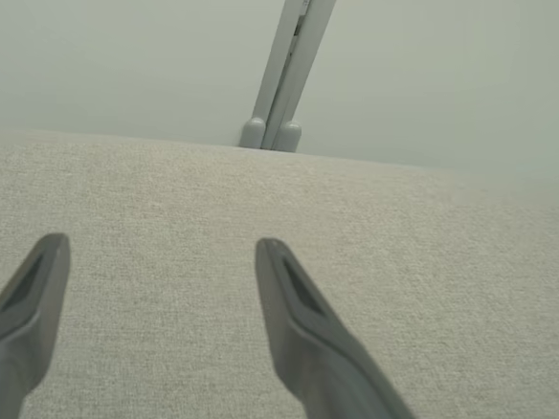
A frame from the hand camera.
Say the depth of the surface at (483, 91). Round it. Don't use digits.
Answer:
Ninety-seven centimetres.
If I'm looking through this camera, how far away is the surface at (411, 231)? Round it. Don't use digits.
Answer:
Forty-one centimetres.
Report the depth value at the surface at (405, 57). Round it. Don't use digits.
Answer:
Eighty-eight centimetres.
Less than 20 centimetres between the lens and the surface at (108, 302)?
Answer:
Nope.
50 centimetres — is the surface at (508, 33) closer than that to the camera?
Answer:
Nope.
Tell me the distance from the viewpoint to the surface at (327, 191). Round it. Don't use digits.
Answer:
Forty-four centimetres.
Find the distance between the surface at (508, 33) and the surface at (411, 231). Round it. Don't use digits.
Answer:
Sixty-four centimetres.
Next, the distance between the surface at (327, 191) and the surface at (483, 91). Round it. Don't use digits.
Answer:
Sixty-five centimetres.
